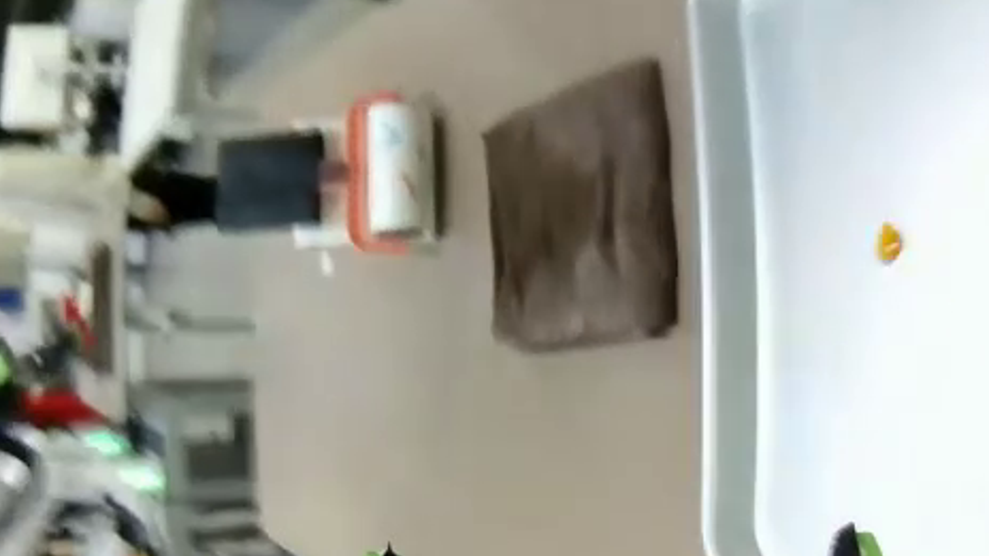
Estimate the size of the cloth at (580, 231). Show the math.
Real size: about 16.0 cm
Edge pixels: (571, 89), (588, 344)
Size in pixels = sqrt((588 - 571)^2 + (344 - 89)^2) = 256 px
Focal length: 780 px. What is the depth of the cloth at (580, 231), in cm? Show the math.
Depth = focal length * real size / size in pixels = 780 * 16.0 / 256 = 48.8 cm
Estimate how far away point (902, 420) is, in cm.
30.2
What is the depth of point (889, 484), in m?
0.305
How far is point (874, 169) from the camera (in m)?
0.311
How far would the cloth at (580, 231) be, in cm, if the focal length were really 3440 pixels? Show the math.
Depth = focal length * real size / size in pixels = 3440 * 16.0 / 256 = 215.0 cm
